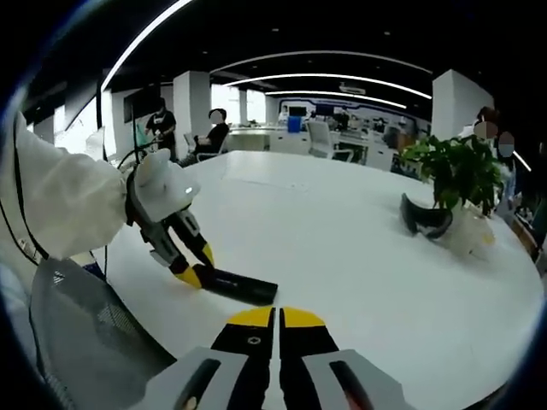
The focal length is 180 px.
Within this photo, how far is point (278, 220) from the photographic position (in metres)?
0.43

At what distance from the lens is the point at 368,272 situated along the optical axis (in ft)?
0.94

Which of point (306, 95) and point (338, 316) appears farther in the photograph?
point (306, 95)

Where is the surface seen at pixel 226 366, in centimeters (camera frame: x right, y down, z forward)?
(-1.6, 5.0, 4.4)

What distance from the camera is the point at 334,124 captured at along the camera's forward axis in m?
4.26

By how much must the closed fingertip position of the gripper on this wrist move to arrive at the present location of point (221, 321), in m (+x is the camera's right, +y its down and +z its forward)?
(-0.084, 0.084, 0.083)

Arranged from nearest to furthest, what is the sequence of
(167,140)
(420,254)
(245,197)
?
(420,254) < (245,197) < (167,140)

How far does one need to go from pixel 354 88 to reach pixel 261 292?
624.2 cm

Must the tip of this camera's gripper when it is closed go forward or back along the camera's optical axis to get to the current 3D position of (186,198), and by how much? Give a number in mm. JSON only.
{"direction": "forward", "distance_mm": 56}

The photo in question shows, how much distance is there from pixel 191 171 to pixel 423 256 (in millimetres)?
1004

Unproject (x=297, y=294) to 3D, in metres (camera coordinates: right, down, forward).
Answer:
(0.034, 0.113, 0.255)

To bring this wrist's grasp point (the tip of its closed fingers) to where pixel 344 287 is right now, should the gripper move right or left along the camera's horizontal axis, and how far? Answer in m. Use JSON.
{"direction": "right", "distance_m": 0.099}

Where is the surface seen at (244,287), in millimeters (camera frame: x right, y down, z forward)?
(-46, 99, 249)

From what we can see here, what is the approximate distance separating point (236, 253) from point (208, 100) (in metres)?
4.59

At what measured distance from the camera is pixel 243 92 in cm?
496.8

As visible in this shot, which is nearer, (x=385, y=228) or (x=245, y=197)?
(x=385, y=228)

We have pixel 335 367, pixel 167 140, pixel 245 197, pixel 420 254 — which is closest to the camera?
pixel 335 367

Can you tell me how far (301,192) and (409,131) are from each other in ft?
20.36

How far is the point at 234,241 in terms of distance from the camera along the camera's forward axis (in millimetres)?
365

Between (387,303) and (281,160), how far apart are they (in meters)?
0.90

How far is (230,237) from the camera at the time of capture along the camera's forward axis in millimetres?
374

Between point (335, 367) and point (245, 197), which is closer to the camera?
point (335, 367)

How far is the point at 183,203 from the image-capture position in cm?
18.1

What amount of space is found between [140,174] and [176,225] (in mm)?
117

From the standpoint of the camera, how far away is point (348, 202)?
0.53 meters

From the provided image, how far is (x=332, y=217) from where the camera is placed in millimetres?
448

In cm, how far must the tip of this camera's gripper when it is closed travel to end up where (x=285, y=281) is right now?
15.6
